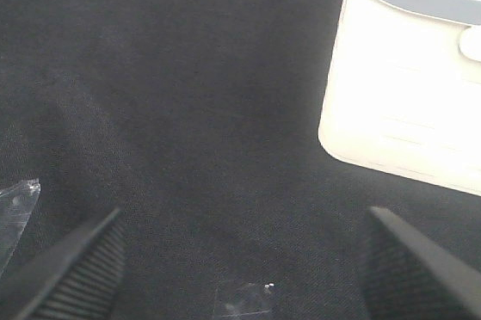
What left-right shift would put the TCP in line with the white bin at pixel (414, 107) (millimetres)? right: 138
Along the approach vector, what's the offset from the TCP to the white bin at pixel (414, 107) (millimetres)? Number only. 214
